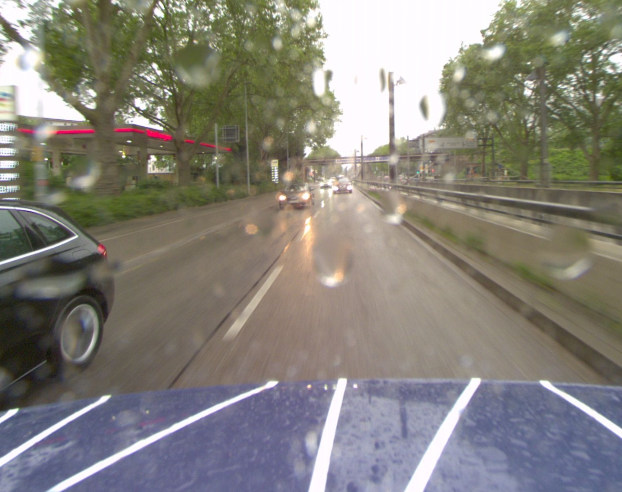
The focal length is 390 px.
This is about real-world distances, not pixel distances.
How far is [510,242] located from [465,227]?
214 cm

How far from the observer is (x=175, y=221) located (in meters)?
16.1

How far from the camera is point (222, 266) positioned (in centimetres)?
827

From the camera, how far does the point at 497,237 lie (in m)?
5.89

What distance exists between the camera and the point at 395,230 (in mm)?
12031

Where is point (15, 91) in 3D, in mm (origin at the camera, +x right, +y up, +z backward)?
(-8273, 4376, -11315)

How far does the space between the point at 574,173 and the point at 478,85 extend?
123ft

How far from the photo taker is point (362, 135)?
48.0m

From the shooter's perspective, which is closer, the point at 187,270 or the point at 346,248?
the point at 187,270

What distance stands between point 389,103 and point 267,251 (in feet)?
42.2

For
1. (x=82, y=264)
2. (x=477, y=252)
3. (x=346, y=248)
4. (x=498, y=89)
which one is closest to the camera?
(x=82, y=264)

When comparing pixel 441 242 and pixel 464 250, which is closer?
pixel 464 250

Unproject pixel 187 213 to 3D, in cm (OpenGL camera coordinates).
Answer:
(-580, 161, -1945)

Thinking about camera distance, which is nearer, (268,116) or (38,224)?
(38,224)

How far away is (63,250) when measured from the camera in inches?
145

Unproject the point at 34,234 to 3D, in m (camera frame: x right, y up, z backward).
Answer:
(-2.23, 0.12, -3.45)

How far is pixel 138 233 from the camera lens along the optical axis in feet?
42.3

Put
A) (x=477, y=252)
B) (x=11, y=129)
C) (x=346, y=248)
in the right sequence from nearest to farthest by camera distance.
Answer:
(x=477, y=252), (x=346, y=248), (x=11, y=129)

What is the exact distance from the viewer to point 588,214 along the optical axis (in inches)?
608

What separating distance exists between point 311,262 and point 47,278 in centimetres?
506

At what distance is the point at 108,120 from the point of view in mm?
16037

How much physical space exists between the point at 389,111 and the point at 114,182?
1308cm

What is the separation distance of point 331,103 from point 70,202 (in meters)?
35.6
